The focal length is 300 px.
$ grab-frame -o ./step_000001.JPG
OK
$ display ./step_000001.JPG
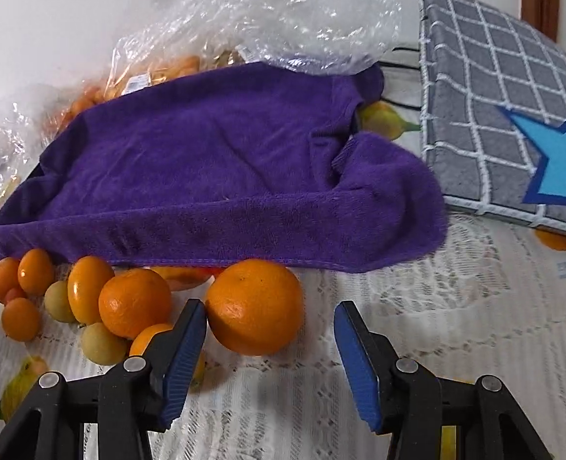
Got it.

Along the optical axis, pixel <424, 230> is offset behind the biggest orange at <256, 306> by 1.4 in.
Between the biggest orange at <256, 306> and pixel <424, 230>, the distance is 3.8 in.
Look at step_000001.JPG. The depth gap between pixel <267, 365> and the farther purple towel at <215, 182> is 3.2 in.
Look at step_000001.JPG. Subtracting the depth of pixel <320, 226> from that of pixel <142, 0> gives 6.5 in.
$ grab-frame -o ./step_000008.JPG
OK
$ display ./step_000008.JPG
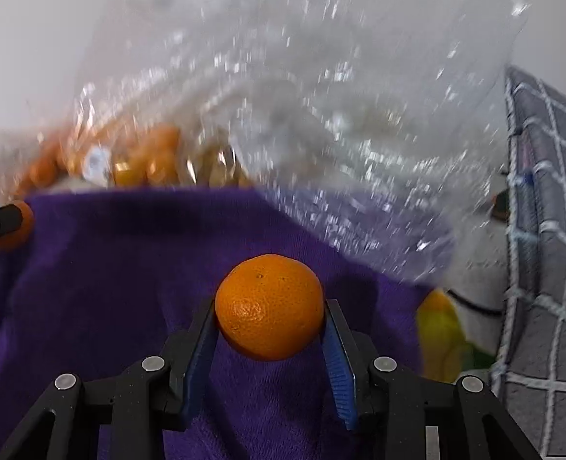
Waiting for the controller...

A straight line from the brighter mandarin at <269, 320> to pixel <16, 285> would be 9.8 in long.
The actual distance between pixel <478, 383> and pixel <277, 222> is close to 5.4 in.
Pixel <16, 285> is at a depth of 7.3 in.
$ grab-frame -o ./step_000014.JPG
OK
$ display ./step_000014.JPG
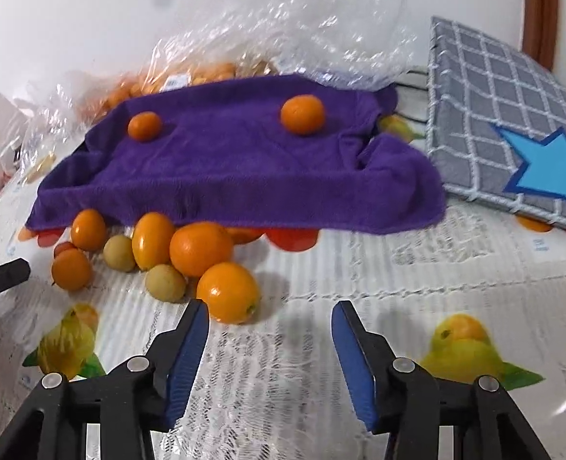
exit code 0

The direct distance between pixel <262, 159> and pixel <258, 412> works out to 8.1 in.
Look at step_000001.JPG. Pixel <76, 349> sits 5.7 in from the camera.
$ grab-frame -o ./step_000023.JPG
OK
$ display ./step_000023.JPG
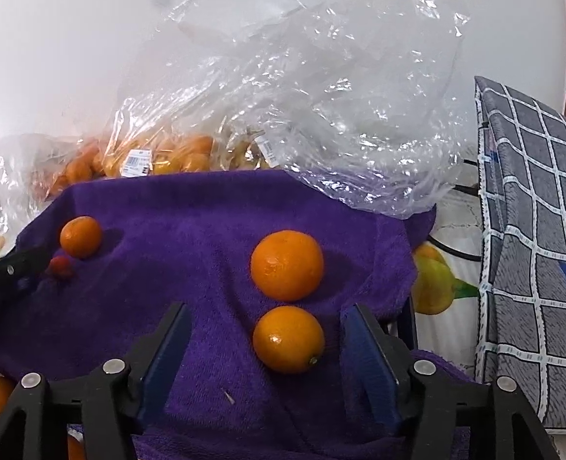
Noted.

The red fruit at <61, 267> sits 8.1 in from the camera.
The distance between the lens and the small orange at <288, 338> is 5.2 in.
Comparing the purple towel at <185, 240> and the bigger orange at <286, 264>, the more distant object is the purple towel.
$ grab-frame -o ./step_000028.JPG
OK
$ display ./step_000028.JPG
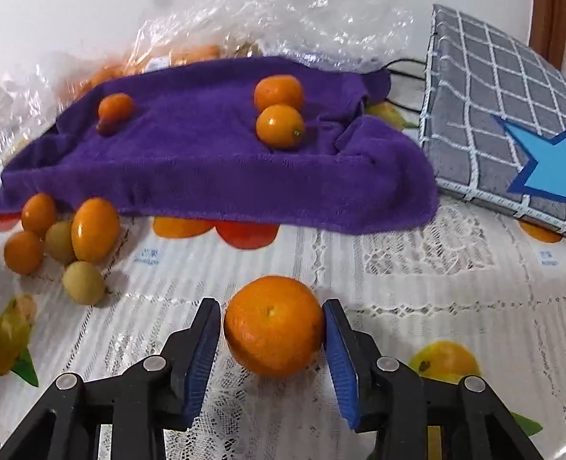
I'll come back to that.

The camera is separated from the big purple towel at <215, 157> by 6.2 in.
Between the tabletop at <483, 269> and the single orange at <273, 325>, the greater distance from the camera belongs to the tabletop.
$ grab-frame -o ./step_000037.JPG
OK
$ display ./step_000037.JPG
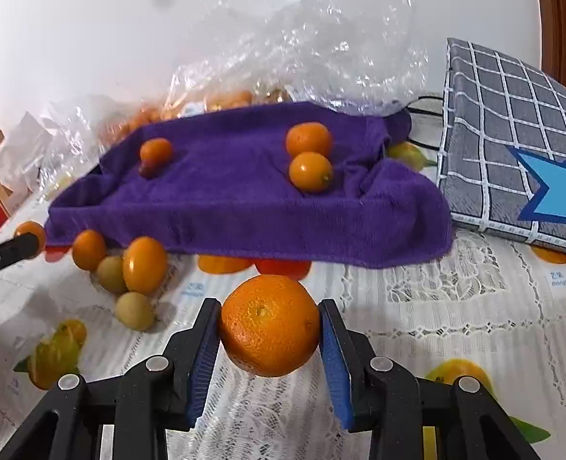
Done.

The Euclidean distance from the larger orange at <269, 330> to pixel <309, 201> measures 3.9 in.
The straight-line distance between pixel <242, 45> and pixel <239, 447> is 19.9 in.
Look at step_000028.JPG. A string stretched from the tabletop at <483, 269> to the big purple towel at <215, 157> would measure 6.3 in.
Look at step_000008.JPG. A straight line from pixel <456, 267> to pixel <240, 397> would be 6.0 in long.
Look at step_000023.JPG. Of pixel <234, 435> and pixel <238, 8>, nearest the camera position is pixel <234, 435>.
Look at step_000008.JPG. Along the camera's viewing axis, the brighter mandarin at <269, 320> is 3.9 in out.
